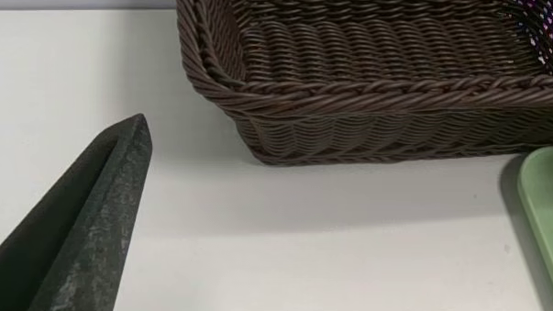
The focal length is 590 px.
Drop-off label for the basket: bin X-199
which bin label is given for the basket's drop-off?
Bin X-199
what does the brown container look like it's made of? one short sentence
It looks like woven wicker or a plastic imitation of it.
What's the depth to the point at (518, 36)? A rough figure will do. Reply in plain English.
I'd say 18in.
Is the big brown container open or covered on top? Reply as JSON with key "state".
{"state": "open"}
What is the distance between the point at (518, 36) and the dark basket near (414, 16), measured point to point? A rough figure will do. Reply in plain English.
Straight line: 3in.
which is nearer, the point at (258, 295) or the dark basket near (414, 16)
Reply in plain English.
The closer one is the point at (258, 295).
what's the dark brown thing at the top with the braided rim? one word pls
Basket
